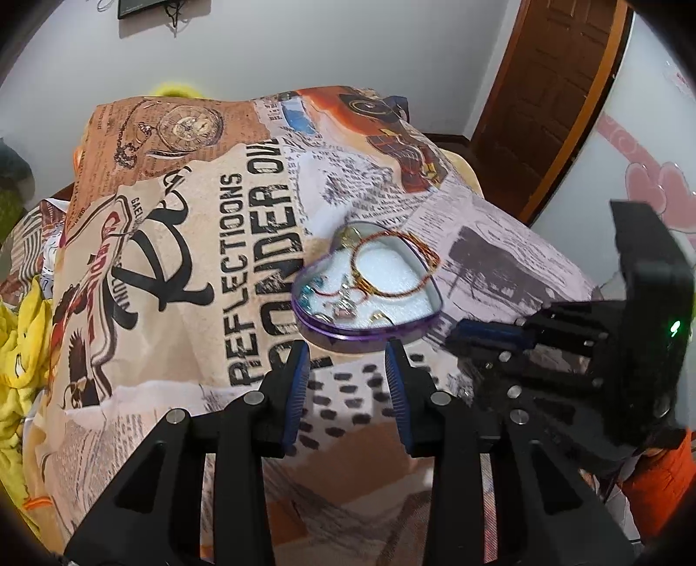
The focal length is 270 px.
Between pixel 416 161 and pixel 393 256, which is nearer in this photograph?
pixel 393 256

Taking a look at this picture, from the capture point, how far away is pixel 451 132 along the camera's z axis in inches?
71.22

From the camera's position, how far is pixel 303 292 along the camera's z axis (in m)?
0.18

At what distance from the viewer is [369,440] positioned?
0.447ft

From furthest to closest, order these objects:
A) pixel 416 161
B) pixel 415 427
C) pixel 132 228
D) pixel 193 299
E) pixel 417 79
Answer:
pixel 417 79 → pixel 416 161 → pixel 132 228 → pixel 193 299 → pixel 415 427

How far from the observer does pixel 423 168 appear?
38.3 centimetres

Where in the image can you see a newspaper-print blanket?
[218,261]

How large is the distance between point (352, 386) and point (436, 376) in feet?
0.19

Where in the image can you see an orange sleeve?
(661,479)

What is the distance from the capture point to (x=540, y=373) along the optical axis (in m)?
0.11

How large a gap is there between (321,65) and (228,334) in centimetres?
140.8

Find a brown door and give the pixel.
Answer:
(553, 87)

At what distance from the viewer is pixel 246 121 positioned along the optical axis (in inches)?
17.66

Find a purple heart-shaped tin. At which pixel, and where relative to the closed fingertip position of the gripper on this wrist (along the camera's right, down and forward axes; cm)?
[366, 338], offset (1.1, 0.1, 3.2)

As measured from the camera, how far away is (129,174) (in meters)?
0.29

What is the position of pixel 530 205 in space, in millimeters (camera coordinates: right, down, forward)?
(853, -354, 1013)

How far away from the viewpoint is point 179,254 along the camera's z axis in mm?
189

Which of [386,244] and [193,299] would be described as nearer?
[193,299]

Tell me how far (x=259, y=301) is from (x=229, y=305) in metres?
0.02

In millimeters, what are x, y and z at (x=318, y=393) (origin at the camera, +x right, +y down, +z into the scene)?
(-18, 69, 153)
